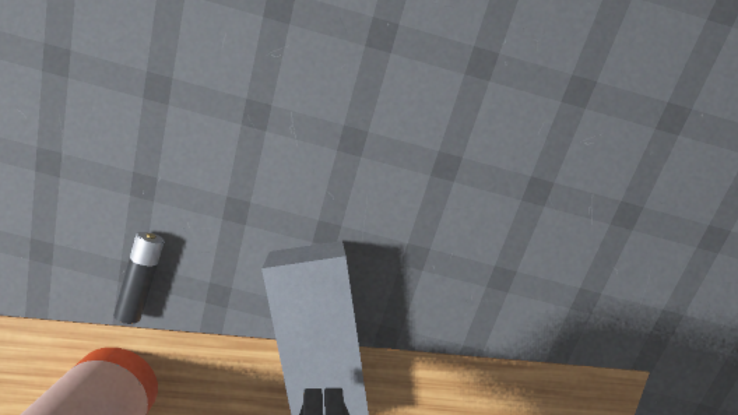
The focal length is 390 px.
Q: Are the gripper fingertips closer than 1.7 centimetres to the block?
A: no
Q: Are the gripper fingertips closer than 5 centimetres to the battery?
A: no
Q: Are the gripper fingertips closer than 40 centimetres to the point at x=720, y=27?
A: yes
